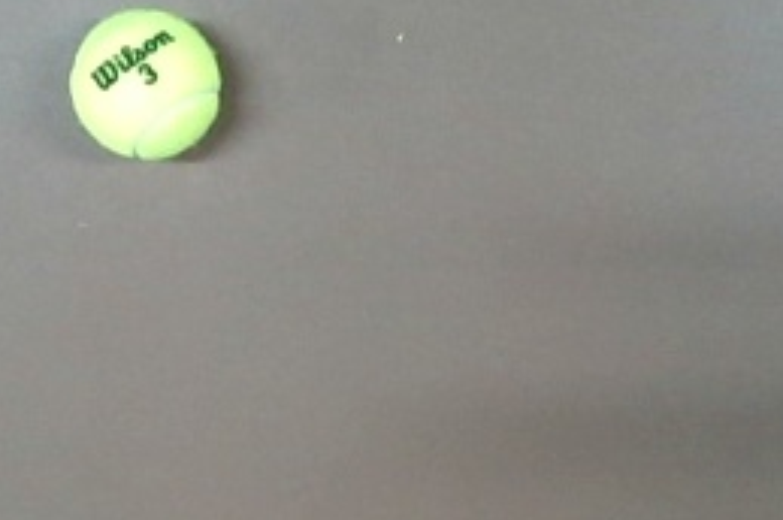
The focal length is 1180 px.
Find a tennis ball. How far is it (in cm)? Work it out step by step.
Position in the image: (143, 89)
Edge pixels: (68, 86), (222, 86)
Apparent size = 222 - 68 = 154 px
True size ≈ 7.0 cm
Depth = focal length * true size / apparent size = 1180 * 7.0 / 154 = 53.6 cm
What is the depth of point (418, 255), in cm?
59.3
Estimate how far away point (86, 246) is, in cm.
59.5
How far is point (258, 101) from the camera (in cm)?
58.0
